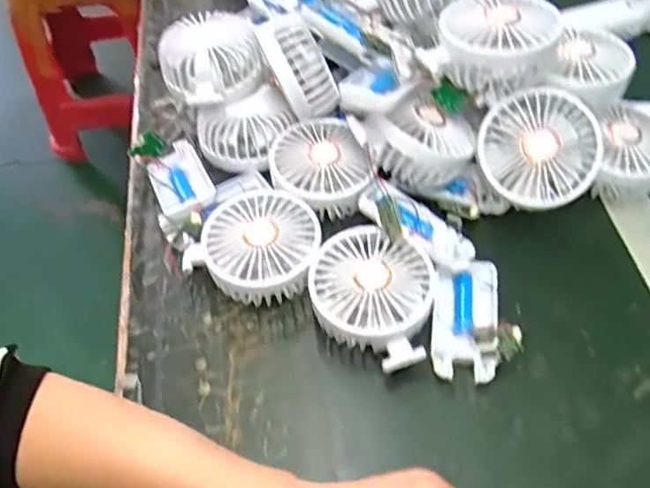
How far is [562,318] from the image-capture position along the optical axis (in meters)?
0.44

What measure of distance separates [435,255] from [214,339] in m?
0.18

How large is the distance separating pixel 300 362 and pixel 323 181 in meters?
0.14

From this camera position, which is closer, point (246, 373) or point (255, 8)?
point (246, 373)

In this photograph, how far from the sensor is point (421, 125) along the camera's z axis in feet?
1.47

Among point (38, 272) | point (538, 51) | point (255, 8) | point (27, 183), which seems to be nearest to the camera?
point (538, 51)

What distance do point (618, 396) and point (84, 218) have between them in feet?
5.67

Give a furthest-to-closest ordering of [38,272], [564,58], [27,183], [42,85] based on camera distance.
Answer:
[38,272], [27,183], [42,85], [564,58]

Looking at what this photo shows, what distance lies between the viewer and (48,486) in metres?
0.30

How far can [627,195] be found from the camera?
1.591ft

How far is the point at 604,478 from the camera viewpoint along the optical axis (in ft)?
1.19

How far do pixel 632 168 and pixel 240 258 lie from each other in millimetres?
312

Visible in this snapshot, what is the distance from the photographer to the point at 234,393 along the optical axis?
0.41 m

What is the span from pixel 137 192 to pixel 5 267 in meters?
1.69

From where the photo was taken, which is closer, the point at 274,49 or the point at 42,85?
the point at 274,49

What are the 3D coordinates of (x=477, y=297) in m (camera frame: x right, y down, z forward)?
(0.112, 0.039, 0.430)

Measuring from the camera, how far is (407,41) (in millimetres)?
484

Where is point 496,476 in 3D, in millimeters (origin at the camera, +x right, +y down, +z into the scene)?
(108, 147, 366)

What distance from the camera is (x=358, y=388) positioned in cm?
41.1

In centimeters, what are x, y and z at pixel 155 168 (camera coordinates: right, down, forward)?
(-14.8, -6.6, 51.5)

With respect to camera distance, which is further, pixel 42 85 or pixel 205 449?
pixel 42 85

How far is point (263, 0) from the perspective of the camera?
611 millimetres

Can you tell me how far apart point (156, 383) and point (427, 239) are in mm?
221
